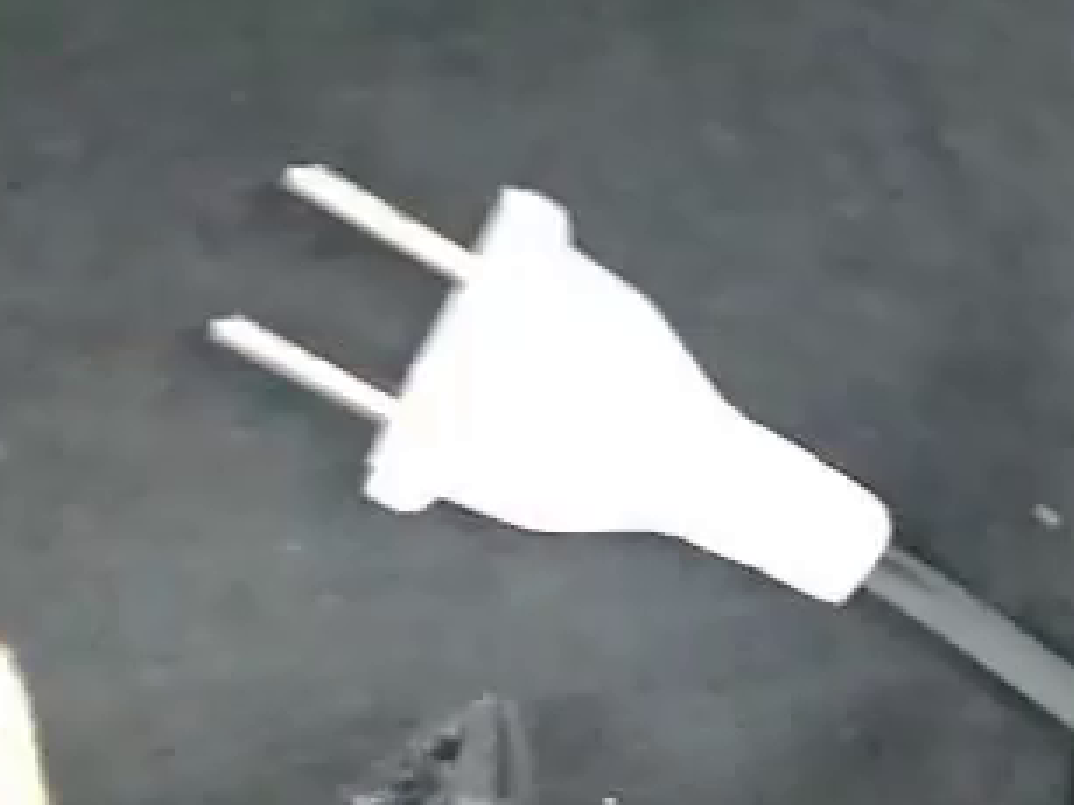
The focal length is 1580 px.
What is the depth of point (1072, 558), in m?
0.140
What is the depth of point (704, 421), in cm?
12.9
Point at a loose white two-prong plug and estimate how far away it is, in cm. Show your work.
Location: (592, 407)
Endpoints: (529, 531), (587, 257)
Apparent size = sqrt((587 - 529)^2 + (531 - 257)^2) = 280 px
True size ≈ 2.3 cm
Depth = focal length * true size / apparent size = 1580 * 2.3 / 280 = 13.0 cm
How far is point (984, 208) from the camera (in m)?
0.126
